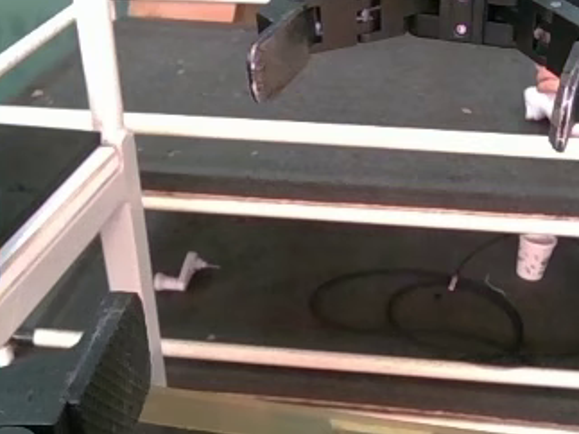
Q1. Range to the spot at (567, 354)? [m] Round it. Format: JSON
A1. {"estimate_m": 1.30}

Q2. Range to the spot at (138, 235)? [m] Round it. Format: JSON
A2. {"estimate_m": 0.67}

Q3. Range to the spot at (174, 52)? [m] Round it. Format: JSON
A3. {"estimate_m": 1.49}

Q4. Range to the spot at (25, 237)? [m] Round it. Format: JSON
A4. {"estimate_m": 0.51}

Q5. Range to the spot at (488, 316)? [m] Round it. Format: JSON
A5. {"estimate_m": 1.38}

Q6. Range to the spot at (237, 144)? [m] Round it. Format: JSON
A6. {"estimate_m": 1.10}

